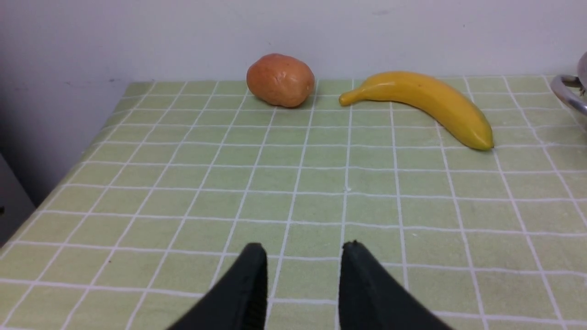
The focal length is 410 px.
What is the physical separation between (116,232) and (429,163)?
28.1 centimetres

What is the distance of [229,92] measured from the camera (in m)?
0.532

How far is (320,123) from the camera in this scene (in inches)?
18.00

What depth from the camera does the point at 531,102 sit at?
1.497ft

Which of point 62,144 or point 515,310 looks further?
point 62,144

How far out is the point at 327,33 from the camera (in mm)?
506

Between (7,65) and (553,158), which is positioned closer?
(553,158)

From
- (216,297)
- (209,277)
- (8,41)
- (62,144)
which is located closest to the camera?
(216,297)

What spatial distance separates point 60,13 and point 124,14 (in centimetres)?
8.4

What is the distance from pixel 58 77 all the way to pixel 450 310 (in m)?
0.577

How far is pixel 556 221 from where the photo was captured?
317mm

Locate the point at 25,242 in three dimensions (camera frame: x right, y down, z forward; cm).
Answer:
(-22.1, 5.9, 34.1)

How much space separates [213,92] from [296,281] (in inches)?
12.72

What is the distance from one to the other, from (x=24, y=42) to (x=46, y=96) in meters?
0.085

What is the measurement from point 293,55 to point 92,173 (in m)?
0.275

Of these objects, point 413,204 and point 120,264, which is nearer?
point 120,264

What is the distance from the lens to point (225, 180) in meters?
0.388

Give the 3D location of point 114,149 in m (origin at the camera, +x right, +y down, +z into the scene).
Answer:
(-0.193, -0.022, 0.444)

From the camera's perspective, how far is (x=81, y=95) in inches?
23.58

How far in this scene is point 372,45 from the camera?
511mm

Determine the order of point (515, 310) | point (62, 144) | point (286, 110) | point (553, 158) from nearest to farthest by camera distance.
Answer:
1. point (515, 310)
2. point (553, 158)
3. point (286, 110)
4. point (62, 144)

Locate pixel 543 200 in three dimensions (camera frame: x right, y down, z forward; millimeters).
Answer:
(200, 25, 336)

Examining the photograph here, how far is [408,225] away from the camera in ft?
1.070
